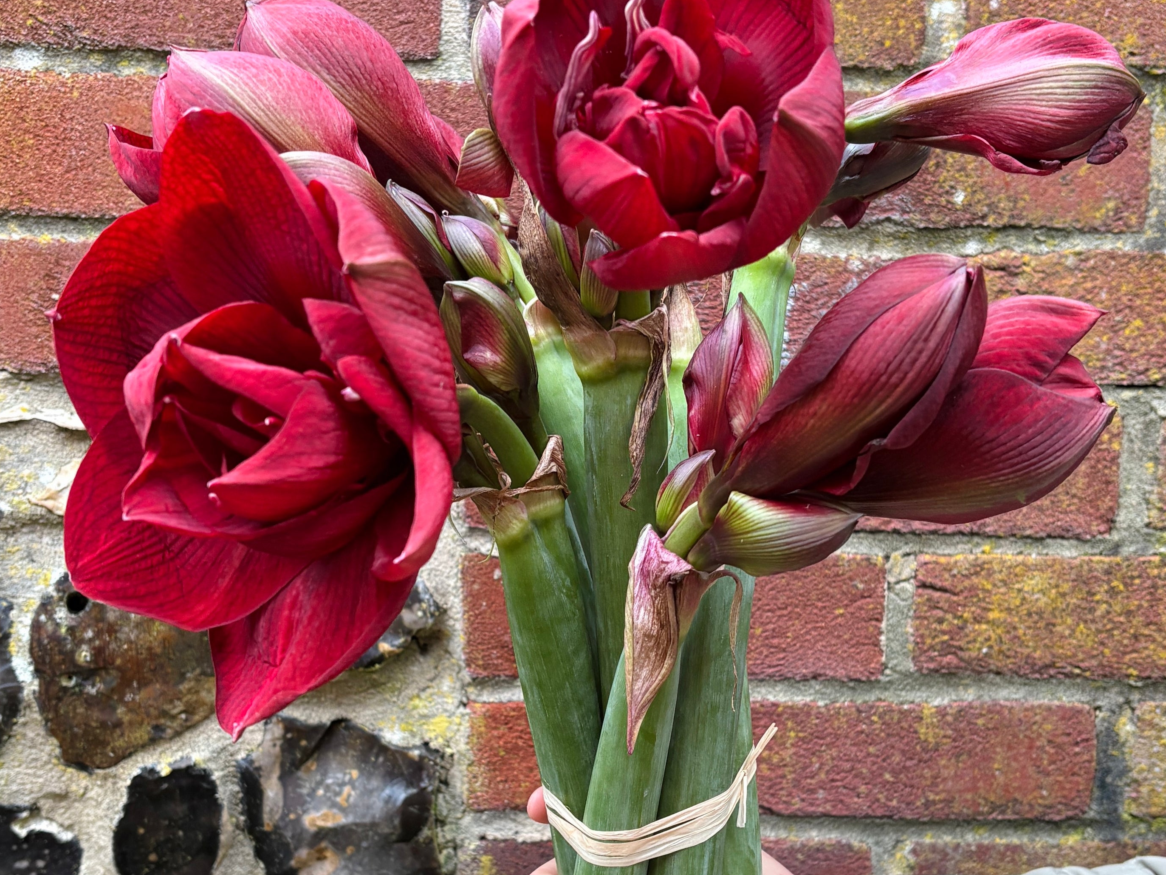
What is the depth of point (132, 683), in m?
0.843
